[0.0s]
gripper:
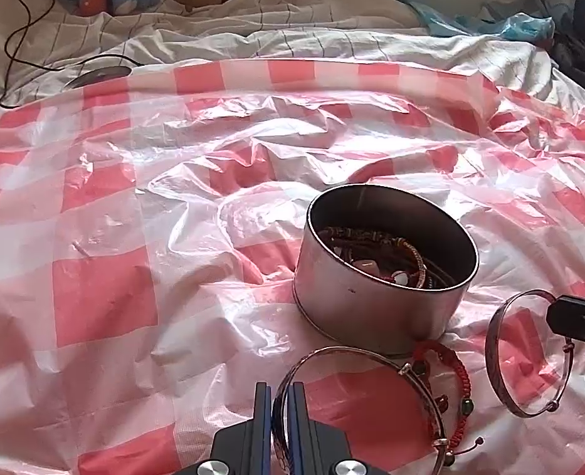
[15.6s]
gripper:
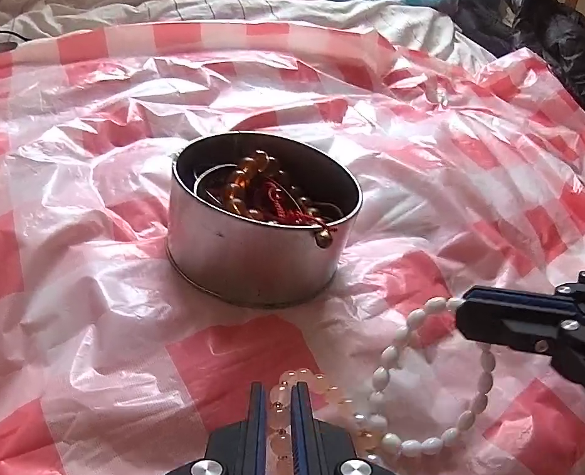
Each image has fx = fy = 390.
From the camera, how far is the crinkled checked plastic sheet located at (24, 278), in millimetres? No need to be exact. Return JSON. {"answer_mm": 148}
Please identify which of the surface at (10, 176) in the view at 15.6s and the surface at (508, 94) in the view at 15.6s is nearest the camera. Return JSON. {"answer": "surface at (10, 176) in the view at 15.6s"}
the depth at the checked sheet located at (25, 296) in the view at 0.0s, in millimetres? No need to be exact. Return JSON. {"answer_mm": 169}
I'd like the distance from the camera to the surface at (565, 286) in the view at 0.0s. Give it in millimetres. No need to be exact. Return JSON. {"answer_mm": 234}
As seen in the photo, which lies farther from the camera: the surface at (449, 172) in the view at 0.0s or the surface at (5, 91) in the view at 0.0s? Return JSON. {"answer": "surface at (5, 91) in the view at 0.0s"}
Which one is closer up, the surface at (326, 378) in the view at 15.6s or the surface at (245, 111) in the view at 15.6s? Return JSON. {"answer": "surface at (326, 378) in the view at 15.6s"}
